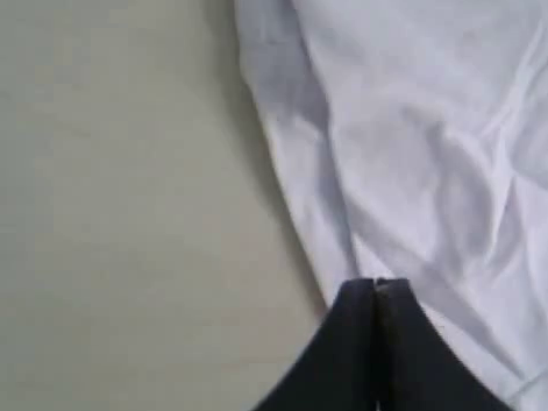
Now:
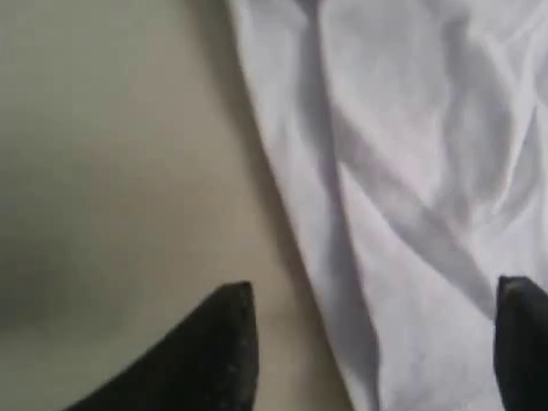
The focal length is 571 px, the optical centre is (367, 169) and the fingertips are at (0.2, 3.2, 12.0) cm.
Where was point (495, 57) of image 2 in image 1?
[469, 149]
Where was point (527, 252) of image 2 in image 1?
[518, 296]
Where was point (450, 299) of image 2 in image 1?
[453, 336]
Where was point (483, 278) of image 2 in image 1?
[480, 319]
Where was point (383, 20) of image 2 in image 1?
[377, 132]
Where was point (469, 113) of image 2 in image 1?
[455, 190]
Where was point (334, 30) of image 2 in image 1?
[341, 143]
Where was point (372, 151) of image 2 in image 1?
[378, 225]
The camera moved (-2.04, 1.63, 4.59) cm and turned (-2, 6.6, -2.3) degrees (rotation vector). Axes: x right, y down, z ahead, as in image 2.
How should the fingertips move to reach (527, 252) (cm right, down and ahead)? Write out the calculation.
In image 1: (518, 296)
Lens distortion: small
With the camera's turn undone = (518, 296) rotated by (2, -6.6, 2.3) degrees = (444, 277)
Shift in x = 444 - 527 = -83 px
Pixels from centre = 444 - 367 = 77 px
Depth = (focal length * move right - pixels from centre * move ahead) / shift = (571 * (-2.04) - 77 * 4.59) / (-83) = (-1164.84 - 353.43) / (-83) = -1518.27 / (-83) = 18.3 cm
Right of the camera = (x - centre x) * depth / focal length = (527 - 367) * 18.3 / 571 = 5.1 cm
Down from the camera = (y - centre y) * depth / focal length = (252 - 169) * 18.3 / 571 = 2.7 cm
From the fingertips = (right, down, depth) - fingertips = (5.1, 2.7, 18.3) - (0.2, 3.2, 12.0) = (4.9, -0.5, 6.3) cm
Between the fingers? no
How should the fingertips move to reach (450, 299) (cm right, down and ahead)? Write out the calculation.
In image 1: (453, 336)
Lens distortion: small
With the camera's turn undone = (453, 336) rotated by (2, -6.6, 2.3) degrees = (380, 315)
Shift in x = 380 - 450 = -70 px
Pixels from centre = 380 - 367 = 13 px
Depth = (focal length * move right - pixels from centre * move ahead) / shift = (571 * (-2.04) - 13 * 4.59) / (-70) = (-1164.84 - 59.67) / (-70) = -1224.51 / (-70) = 17.5 cm
Right of the camera = (x - centre x) * depth / focal length = (450 - 367) * 17.5 / 571 = 2.5 cm
Down from the camera = (y - centre y) * depth / focal length = (299 - 169) * 17.5 / 571 = 4.0 cm
From the fingertips = (right, down, depth) - fingertips = (2.5, 4.0, 17.5) - (0.2, 3.2, 12.0) = (2.3, 0.8, 5.5) cm
Between the fingers? no
